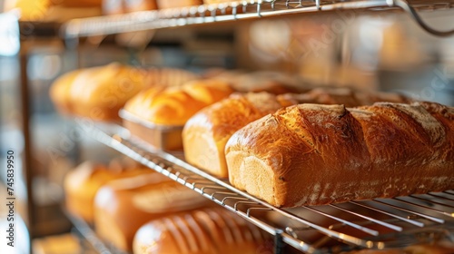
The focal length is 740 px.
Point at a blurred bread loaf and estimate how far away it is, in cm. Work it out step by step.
Pixel: (106, 89)
Edges: (52, 98), (192, 74)
Span in pixels = √((192 - 52)² + (98 - 74)²) = 142 px
Actual span ≈ 24.5 cm
Depth = focal length × actual span / span in pixels = 740 × 24.5 / 142 = 127.7 cm
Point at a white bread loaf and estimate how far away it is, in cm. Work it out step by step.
Pixel: (139, 205)
Edges: (94, 220), (198, 193)
Span in pixels = √((198 - 94)² + (220 - 193)²) = 107 px
Actual span ≈ 17.1 cm
Depth = focal length × actual span / span in pixels = 740 × 17.1 / 107 = 118.3 cm
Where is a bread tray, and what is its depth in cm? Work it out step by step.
Pixel: (153, 131)
Edges: (119, 114), (182, 143)
Span in pixels = √((182 - 119)² + (143 - 114)²) = 69 px
Actual span ≈ 9.5 cm
Depth = focal length × actual span / span in pixels = 740 × 9.5 / 69 = 101.9 cm
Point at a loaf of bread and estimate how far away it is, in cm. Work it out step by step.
Pixel: (248, 111)
Edges: (182, 140), (406, 98)
Span in pixels = √((406 - 182)² + (140 - 98)²) = 228 px
Actual span ≈ 28.1 cm
Depth = focal length × actual span / span in pixels = 740 × 28.1 / 228 = 91.2 cm
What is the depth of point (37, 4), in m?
1.303
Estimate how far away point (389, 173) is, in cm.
80.3
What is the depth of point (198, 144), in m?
0.930
